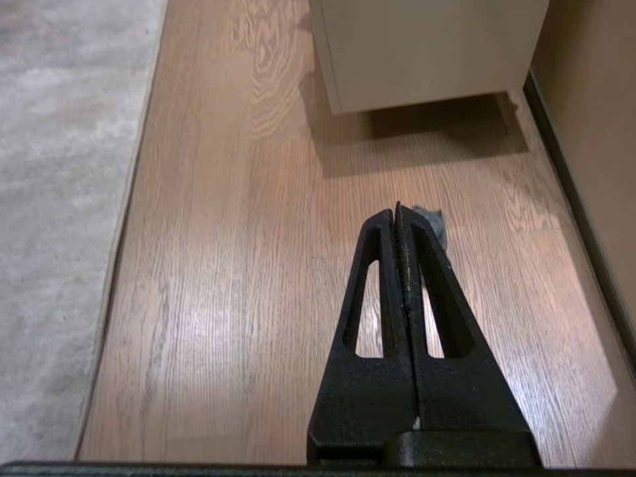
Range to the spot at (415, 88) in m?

0.789 m

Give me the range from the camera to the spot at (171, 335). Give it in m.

0.804 m

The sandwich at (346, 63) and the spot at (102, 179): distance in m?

I can't spot any sandwich.

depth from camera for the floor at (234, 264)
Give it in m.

0.848 m

